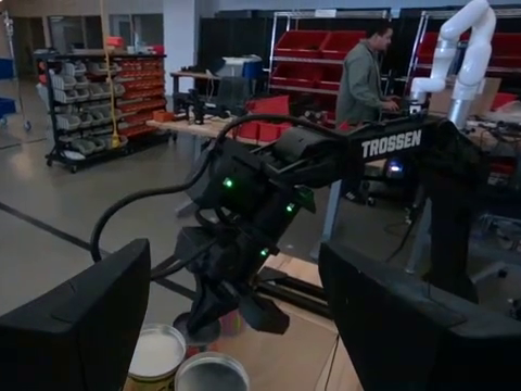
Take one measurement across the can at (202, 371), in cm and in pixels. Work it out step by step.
True span ≈ 6.3 cm
Edge pixels: (177, 371), (245, 371)
Span in pixels = 245 − 177 = 68 px
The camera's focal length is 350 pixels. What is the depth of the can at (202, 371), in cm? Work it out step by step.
Depth = focal length × true span ÷ span in pixels = 350 × 6.3 ÷ 68 = 32.4 cm
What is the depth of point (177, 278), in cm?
224.7
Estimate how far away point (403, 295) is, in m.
0.071
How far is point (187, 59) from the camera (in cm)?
536.1
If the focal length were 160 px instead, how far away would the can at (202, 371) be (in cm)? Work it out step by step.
Depth = focal length × true span ÷ span in pixels = 160 × 6.3 ÷ 68 = 14.8 cm
